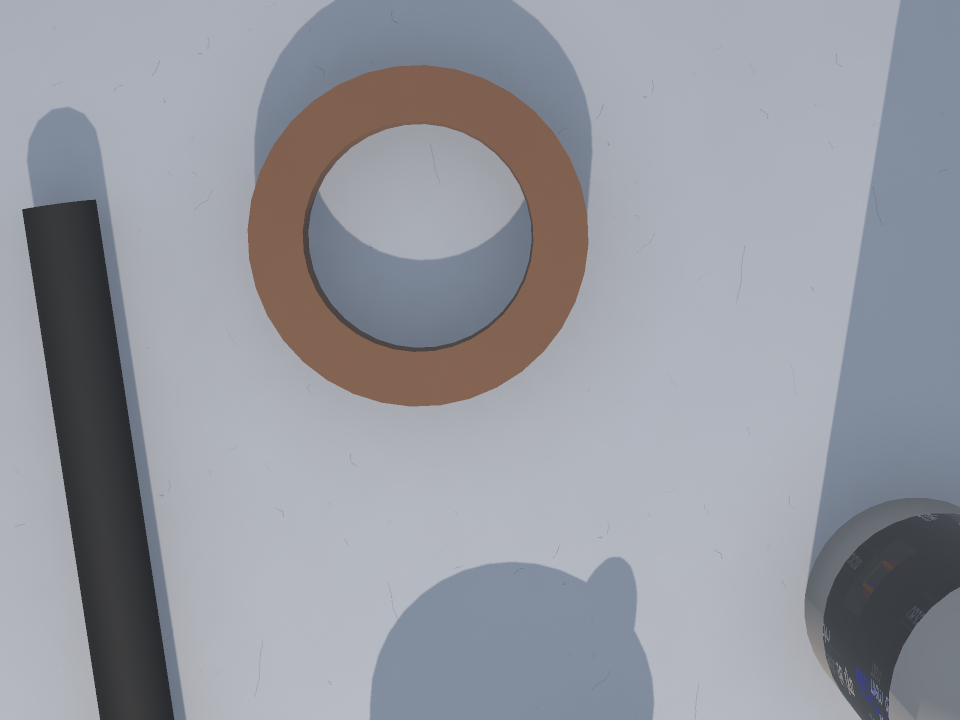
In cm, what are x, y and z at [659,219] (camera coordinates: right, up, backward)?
(6.1, 4.8, -72.3)

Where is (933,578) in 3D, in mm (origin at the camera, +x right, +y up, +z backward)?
(128, -62, -601)

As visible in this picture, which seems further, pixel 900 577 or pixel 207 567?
pixel 207 567

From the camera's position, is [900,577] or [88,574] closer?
[900,577]

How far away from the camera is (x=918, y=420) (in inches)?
28.63

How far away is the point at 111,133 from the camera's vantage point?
2.364ft

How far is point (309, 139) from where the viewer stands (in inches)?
27.43

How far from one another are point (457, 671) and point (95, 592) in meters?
0.13

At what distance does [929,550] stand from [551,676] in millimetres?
157

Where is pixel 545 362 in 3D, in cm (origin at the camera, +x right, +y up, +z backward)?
(2.2, -0.1, -72.6)

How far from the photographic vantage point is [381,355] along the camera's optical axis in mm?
701

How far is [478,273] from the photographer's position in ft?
2.37

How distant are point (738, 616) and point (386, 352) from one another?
6.04 inches

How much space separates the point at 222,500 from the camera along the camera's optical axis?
72.9 centimetres

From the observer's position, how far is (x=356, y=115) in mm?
696

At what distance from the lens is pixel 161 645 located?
717 mm

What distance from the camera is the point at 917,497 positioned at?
2.391ft

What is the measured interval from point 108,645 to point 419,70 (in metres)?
0.22

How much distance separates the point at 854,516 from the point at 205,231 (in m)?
0.24

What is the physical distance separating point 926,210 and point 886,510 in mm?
103

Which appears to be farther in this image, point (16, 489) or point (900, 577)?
point (16, 489)
